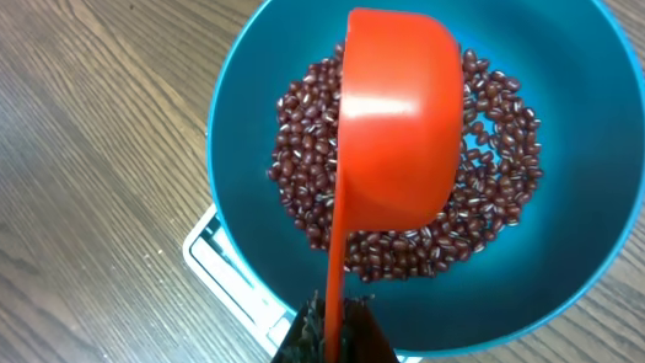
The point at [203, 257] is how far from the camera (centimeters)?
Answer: 25.8 centimeters
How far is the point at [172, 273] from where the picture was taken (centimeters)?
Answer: 28.0 centimeters
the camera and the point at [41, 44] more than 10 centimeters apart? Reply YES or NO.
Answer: YES
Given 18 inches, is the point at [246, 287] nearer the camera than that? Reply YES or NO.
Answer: YES
